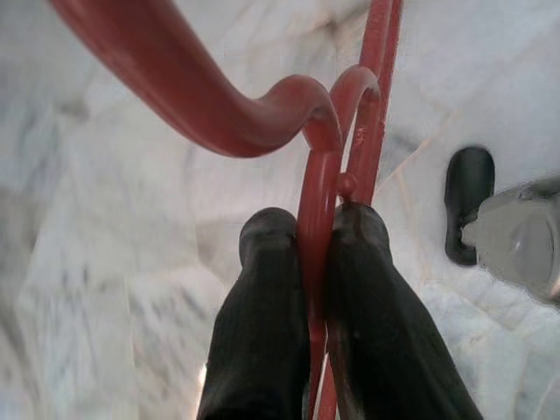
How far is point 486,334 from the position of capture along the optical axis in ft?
1.947

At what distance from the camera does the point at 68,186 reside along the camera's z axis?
838 millimetres

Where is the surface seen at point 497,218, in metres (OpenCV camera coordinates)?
(0.199, 0.004, 0.321)

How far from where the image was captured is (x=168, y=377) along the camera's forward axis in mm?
792

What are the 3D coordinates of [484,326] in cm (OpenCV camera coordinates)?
(34.6, 19.2, 59.4)

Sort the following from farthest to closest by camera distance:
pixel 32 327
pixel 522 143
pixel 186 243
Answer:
pixel 32 327, pixel 186 243, pixel 522 143

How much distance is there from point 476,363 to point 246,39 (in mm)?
714

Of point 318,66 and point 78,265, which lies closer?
point 318,66

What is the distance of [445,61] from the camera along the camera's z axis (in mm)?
572

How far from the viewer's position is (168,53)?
60mm

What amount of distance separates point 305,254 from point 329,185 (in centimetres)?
1.7

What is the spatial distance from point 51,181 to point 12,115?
0.670 ft

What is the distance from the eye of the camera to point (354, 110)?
99mm

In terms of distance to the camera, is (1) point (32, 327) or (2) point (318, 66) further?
(1) point (32, 327)

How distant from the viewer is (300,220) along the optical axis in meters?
0.085

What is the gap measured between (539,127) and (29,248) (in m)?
1.109

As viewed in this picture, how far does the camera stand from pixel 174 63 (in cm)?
6.1
